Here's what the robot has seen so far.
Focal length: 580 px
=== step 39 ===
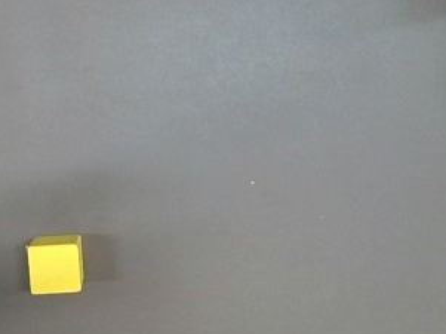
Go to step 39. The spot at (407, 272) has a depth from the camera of 0.636 m.
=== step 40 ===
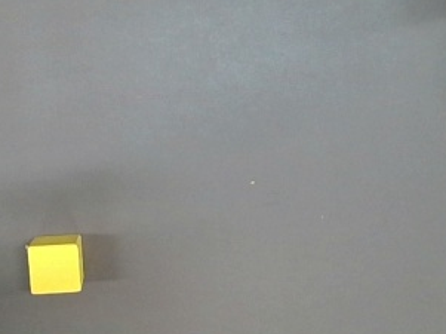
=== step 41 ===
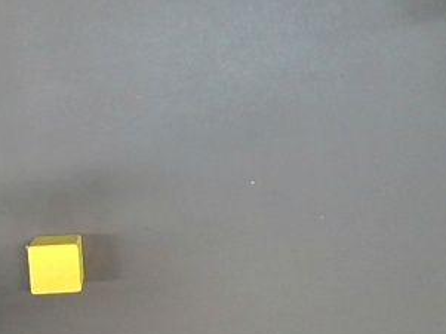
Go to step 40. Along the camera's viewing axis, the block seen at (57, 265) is 0.540 m out.
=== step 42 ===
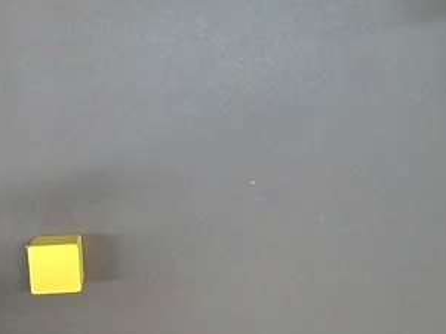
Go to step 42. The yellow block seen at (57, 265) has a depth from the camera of 0.540 m.
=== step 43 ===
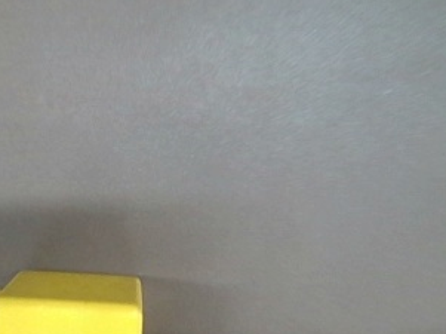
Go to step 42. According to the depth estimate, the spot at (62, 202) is 0.583 m from the camera.
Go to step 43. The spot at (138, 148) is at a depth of 0.224 m.
